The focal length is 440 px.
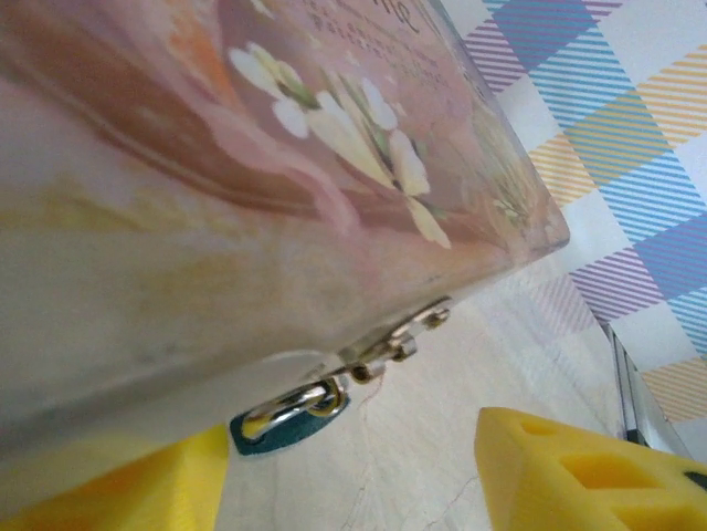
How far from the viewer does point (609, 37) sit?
510 millimetres

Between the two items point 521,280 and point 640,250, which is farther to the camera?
point 640,250

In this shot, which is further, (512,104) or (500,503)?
(512,104)

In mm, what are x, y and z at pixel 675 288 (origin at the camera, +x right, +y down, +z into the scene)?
(429, 28, 560)

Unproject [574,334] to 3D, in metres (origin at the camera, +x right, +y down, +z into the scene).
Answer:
(0.232, 0.069, 0.439)

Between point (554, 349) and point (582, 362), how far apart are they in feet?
0.24

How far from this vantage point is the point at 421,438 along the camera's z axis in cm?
17.9

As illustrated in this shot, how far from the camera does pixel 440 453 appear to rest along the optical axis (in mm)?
184

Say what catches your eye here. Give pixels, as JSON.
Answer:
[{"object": "padlock", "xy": [276, 429]}, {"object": "small silvery hasp", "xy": [396, 341]}]

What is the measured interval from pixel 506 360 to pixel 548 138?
1.329 ft

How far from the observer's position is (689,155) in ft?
1.68

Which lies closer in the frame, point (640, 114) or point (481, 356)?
point (481, 356)

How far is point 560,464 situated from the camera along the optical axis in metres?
0.07

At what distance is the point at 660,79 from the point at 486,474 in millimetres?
594

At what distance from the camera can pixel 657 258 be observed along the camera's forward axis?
1.833 ft

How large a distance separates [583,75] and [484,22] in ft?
0.47

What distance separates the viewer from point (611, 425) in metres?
0.39

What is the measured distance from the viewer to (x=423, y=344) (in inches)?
8.39
